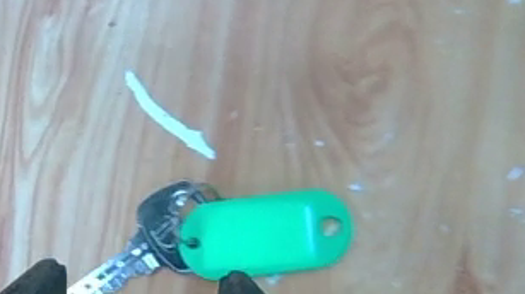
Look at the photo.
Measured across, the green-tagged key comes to 2.3 cm.
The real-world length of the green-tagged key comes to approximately 4.8 cm.
